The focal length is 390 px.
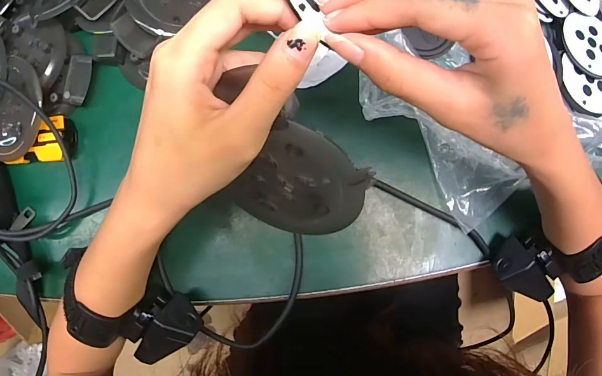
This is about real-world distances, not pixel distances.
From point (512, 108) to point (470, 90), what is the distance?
0.065ft

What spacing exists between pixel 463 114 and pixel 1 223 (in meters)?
0.34

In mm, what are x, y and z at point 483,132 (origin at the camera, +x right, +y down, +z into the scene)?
(78, -21, 153)

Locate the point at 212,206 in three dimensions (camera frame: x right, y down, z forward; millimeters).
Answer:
(-66, 14, 287)

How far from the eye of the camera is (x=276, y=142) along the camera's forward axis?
18.6cm

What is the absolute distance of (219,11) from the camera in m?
0.14

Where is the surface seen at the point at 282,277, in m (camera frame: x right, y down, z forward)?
(-0.012, 0.065, 0.278)

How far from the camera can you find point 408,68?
14.6 centimetres

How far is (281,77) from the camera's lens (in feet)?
0.51

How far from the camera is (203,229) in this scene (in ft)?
0.95

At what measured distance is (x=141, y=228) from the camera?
0.589ft

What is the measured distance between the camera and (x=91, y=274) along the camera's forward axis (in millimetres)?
205

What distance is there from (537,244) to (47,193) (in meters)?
0.40

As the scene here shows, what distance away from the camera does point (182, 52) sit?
14.2 cm

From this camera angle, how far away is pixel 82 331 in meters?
0.22
